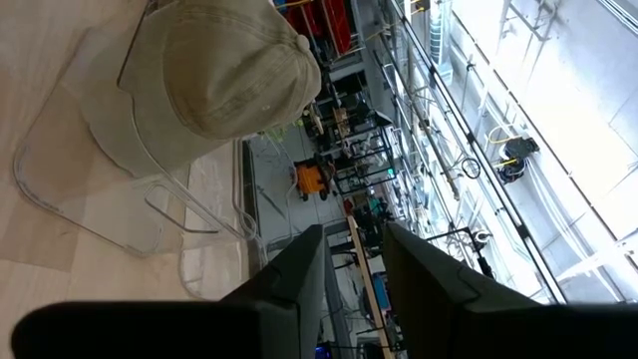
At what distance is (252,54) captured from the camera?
0.909 feet

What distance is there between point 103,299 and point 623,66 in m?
3.518

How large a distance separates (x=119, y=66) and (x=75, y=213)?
12.4 cm

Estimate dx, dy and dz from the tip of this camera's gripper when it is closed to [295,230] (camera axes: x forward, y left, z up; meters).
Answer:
(3.928, 0.324, -0.610)

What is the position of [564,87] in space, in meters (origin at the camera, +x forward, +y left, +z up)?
(3.044, -2.366, 0.908)

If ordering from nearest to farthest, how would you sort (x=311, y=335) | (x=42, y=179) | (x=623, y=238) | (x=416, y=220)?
1. (x=311, y=335)
2. (x=42, y=179)
3. (x=623, y=238)
4. (x=416, y=220)

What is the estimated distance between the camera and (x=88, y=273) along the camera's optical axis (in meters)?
0.250

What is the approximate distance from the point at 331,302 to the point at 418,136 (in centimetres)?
313.5

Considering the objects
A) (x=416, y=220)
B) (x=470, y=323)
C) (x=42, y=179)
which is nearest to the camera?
(x=470, y=323)

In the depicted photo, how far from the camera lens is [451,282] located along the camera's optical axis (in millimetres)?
64

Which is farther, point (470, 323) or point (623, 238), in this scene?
point (623, 238)

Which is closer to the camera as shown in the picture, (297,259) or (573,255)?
(297,259)

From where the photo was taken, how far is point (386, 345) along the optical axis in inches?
93.49

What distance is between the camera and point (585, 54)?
273.3cm

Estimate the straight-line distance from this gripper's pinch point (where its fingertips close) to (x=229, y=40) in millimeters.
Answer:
217

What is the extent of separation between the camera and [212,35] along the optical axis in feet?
0.830

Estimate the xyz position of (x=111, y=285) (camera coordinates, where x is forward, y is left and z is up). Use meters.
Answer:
(0.267, 0.177, -0.089)

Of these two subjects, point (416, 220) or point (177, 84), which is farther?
point (416, 220)

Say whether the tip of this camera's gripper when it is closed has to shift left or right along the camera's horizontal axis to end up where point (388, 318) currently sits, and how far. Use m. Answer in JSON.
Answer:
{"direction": "right", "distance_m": 0.566}

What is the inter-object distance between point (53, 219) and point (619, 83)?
3.565m

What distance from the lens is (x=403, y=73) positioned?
497.9 centimetres

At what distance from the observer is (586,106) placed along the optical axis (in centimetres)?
287.0

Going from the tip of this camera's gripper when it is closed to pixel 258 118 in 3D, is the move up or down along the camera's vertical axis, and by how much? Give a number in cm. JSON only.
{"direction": "up", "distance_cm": 8.0}

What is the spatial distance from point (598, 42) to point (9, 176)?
3647 millimetres

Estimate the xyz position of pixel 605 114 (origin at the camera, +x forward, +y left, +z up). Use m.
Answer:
(2.715, -2.464, 0.578)

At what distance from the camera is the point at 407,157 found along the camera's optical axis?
4861 millimetres

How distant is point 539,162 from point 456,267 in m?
4.309
